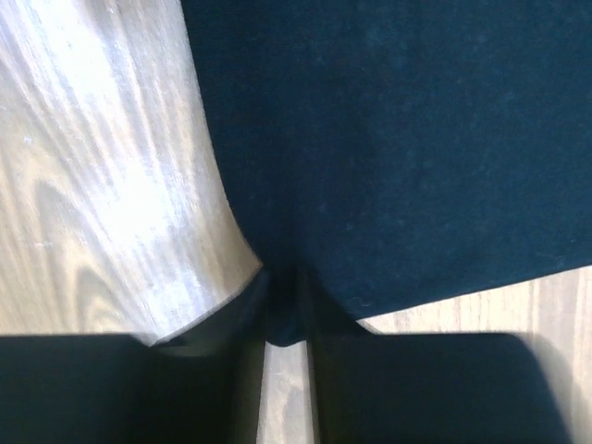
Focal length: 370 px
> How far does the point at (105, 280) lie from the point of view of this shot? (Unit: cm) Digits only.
14.3
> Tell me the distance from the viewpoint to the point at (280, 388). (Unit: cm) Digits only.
17.4
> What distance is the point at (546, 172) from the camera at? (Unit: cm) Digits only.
15.0
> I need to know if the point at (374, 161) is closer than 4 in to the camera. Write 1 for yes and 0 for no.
0
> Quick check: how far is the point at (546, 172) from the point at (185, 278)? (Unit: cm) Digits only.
15.4
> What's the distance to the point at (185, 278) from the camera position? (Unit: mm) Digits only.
147
